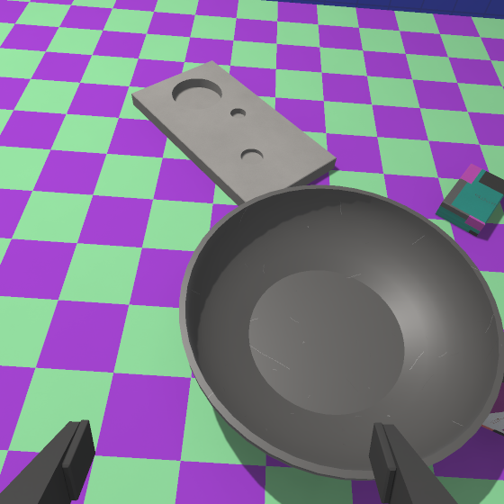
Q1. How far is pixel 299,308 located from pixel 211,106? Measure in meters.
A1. Approx. 0.203 metres

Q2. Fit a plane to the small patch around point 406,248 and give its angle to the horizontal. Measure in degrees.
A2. Approx. 51°

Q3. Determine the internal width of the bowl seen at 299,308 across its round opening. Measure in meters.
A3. Approx. 0.159 metres

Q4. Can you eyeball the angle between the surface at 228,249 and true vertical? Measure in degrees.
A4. Approx. 35°

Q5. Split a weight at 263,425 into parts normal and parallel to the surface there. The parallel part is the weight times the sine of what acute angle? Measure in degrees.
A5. Approx. 42°

